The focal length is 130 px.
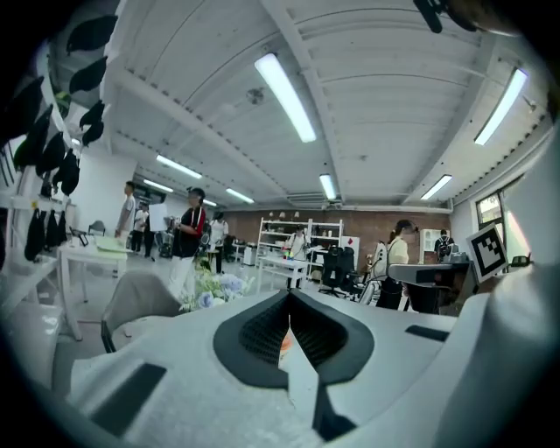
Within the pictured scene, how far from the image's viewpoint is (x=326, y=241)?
393.6 centimetres

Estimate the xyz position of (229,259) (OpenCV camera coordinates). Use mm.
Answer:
(-2242, 1406, 5145)

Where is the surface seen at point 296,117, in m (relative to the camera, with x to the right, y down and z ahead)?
(0.139, -1.253, 1.289)

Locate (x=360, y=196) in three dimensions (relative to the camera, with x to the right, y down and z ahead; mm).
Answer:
(2446, -937, 3895)

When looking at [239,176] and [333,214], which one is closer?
[239,176]

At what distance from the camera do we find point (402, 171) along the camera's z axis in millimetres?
2200

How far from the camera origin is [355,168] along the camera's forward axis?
258.8 cm

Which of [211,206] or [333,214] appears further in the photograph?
[211,206]

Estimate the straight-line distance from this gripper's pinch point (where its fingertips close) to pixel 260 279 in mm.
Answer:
2338

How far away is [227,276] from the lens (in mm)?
385

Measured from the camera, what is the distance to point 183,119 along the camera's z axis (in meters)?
1.46

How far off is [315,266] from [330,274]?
4.120 ft

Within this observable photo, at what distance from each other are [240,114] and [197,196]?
1400mm

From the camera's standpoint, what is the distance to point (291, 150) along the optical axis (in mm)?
2408

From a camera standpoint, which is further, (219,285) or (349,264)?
(349,264)

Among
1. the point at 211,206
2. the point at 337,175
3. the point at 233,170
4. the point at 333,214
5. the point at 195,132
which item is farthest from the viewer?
the point at 211,206

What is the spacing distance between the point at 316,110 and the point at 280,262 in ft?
7.58

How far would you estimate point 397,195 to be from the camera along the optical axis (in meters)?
3.24

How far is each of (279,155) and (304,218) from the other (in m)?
2.56

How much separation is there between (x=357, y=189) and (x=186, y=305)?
13.778 feet

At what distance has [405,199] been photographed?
2.99 meters

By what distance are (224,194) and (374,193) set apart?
5432mm

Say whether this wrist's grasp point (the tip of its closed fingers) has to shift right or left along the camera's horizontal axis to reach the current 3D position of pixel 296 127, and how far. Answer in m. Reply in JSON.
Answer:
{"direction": "right", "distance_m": 0.142}

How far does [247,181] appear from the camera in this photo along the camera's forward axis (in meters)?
3.98

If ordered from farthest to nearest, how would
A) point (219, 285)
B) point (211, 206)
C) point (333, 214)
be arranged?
point (211, 206), point (333, 214), point (219, 285)

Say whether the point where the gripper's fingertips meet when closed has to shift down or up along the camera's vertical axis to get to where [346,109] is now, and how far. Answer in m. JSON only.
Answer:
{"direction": "up", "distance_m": 1.592}

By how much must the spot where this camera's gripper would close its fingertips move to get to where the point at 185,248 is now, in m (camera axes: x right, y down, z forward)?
(-1.255, 0.233, 1.322)
